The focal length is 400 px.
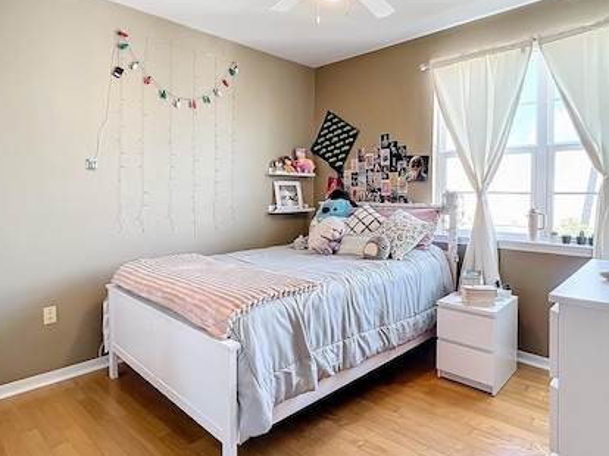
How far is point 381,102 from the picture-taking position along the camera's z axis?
3.70 meters

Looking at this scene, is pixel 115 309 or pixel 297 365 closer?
pixel 297 365

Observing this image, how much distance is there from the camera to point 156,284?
2332mm

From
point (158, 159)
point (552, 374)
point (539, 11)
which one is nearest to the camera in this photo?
point (552, 374)

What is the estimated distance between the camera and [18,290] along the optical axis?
111 inches

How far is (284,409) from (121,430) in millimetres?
949

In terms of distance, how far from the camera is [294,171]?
13.7 feet

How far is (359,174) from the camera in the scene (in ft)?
13.0

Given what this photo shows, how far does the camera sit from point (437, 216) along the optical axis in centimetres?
321

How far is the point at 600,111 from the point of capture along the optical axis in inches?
90.5

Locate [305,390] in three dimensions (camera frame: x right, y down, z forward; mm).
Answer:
(23, 771, 1979)

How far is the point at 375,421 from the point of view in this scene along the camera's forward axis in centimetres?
225

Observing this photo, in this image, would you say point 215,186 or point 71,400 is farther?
point 215,186

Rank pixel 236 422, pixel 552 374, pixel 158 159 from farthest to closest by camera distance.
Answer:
pixel 158 159 > pixel 236 422 > pixel 552 374

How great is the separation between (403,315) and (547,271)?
1.12 m

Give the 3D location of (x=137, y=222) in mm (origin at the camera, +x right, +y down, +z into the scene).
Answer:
(-1241, -55, 3247)

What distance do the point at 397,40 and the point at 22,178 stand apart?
3.06 m

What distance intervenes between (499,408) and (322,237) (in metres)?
1.74

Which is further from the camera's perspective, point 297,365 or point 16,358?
point 16,358

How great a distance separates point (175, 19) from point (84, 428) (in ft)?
9.40

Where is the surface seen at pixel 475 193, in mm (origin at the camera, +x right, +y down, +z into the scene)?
(1372, -278, 2988)

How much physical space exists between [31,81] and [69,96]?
0.21m

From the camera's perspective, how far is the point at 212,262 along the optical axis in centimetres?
287
